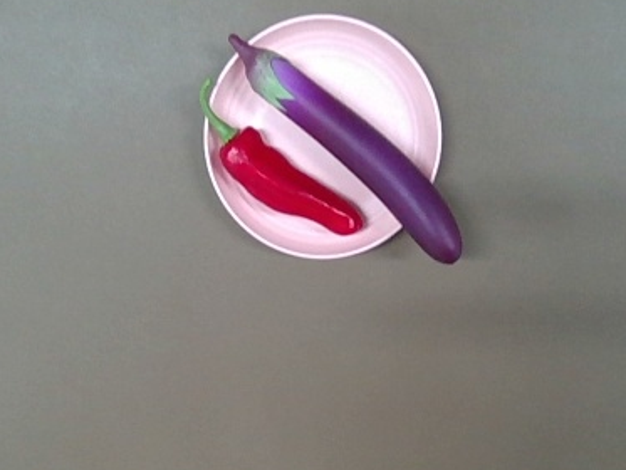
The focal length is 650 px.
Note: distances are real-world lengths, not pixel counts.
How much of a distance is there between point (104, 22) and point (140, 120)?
8.3 centimetres

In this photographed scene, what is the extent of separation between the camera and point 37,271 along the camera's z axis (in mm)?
612

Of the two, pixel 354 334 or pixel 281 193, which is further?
pixel 354 334

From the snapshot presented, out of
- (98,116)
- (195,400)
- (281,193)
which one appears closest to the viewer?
(281,193)

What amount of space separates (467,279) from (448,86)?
172 millimetres

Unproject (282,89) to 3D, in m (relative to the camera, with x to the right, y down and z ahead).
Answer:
(-0.024, -0.112, 0.526)

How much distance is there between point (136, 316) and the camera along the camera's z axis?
0.617m

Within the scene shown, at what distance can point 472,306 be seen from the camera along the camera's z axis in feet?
1.988

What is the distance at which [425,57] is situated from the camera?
56.9 centimetres

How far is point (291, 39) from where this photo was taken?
55.6 centimetres

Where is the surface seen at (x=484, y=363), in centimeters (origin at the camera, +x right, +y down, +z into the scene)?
(16.4, 12.4, 61.5)

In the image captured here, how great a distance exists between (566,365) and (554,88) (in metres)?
0.256

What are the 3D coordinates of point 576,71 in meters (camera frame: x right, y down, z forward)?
(0.223, -0.137, 0.567)

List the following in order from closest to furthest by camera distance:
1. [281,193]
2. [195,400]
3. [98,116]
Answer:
[281,193], [98,116], [195,400]

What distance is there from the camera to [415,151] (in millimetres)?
570

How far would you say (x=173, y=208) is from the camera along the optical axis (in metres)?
0.598

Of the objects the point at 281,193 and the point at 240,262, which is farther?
the point at 240,262

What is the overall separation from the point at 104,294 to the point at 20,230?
95 millimetres

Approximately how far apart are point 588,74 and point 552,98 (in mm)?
34

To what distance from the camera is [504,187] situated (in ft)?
1.922

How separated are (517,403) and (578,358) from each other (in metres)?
0.072

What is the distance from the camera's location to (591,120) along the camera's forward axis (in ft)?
1.882

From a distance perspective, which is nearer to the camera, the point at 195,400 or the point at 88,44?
the point at 88,44
